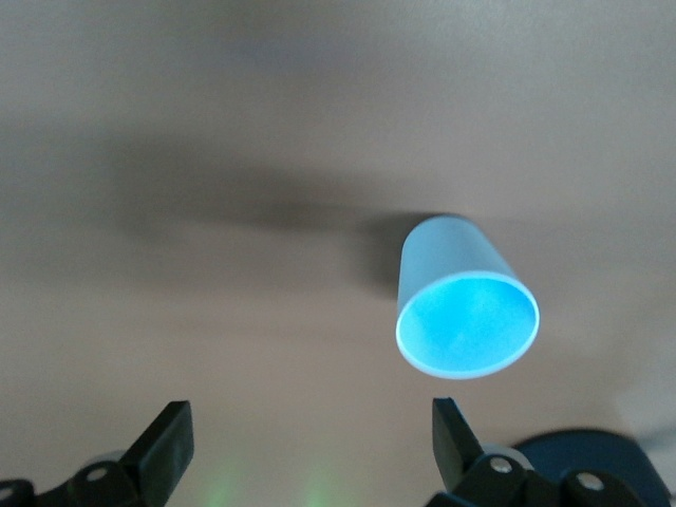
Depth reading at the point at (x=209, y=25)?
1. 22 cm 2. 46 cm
1.
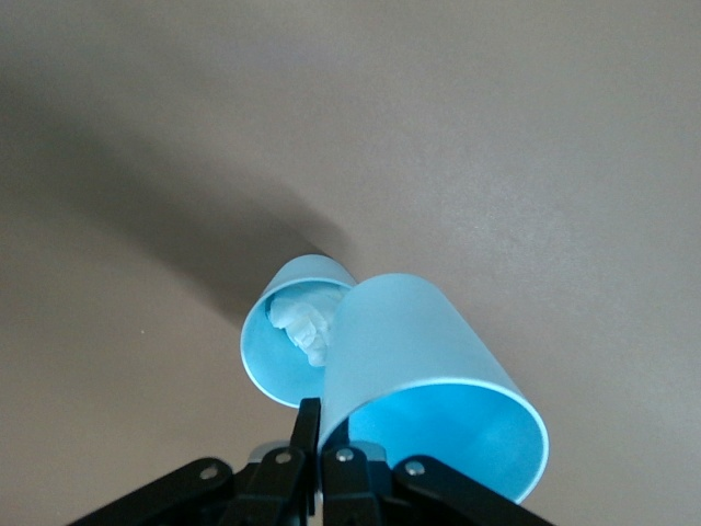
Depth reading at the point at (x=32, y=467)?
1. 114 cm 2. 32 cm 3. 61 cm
2.
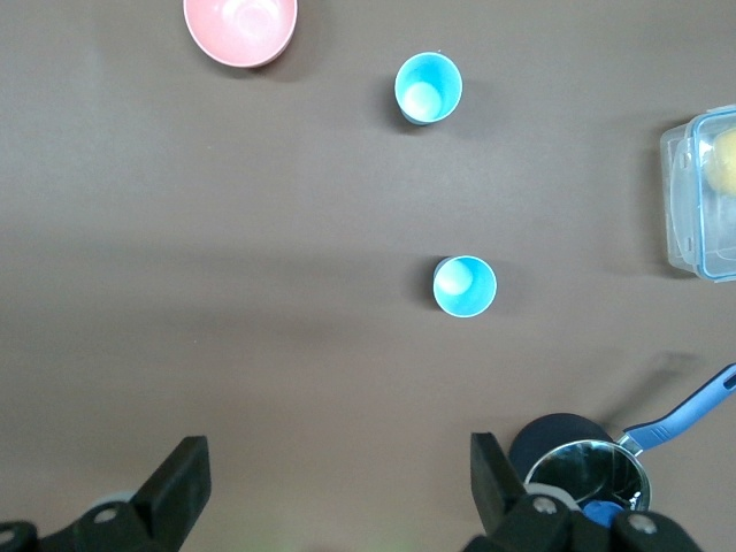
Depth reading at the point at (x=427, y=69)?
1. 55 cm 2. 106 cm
1.
